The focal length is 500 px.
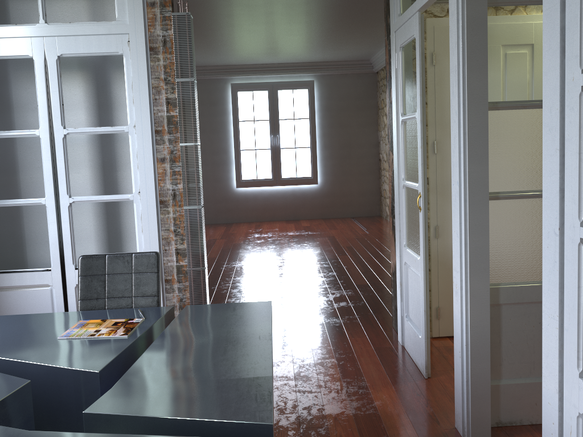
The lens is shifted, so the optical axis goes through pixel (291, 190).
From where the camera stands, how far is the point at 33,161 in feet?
11.5

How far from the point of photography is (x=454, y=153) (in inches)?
93.6

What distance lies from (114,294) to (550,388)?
2042 mm

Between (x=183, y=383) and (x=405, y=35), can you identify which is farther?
(x=405, y=35)

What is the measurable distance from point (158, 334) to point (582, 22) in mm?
2075

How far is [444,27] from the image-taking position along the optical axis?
349cm

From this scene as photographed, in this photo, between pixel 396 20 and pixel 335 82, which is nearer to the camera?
pixel 396 20

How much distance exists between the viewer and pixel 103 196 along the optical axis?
10.5ft

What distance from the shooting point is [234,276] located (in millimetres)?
5701

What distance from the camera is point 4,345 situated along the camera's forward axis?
2.13m

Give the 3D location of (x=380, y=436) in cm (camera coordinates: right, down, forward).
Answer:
(44, 122, 249)

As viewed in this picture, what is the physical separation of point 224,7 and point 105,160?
2.79 meters

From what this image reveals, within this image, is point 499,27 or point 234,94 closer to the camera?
point 499,27

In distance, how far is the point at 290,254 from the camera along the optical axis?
674 cm

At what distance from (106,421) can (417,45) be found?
2.45 m

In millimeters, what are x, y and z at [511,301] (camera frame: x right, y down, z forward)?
(1080, 548, 2474)

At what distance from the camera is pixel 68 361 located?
1940 mm

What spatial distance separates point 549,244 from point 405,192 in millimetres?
1793

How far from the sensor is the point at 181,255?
324 cm

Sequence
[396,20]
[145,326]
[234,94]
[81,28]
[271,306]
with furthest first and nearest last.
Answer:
[234,94]
[396,20]
[81,28]
[271,306]
[145,326]

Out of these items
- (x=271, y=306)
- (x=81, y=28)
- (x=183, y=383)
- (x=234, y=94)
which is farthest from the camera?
(x=234, y=94)

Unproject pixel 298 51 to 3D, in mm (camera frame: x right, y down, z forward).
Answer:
(108, -2302, 8352)

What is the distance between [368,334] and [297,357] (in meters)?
0.65
